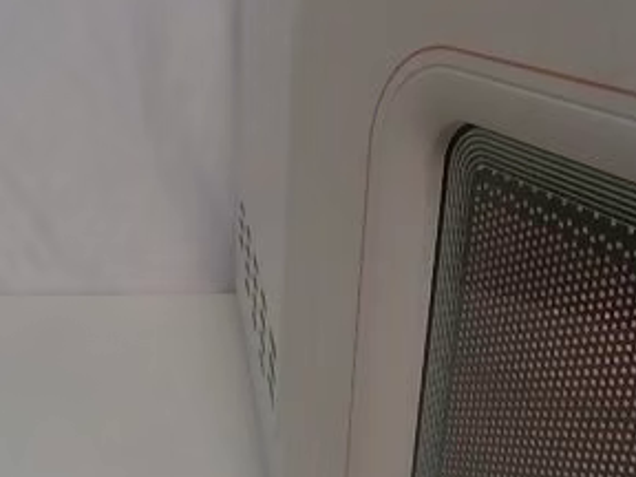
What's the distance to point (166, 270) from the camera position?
About 568 mm.

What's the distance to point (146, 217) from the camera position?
About 554 mm.

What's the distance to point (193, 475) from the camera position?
About 393 mm.

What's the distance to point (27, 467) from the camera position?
About 388 mm.

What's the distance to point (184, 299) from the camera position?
About 563 mm.

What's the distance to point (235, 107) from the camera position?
About 534 mm.

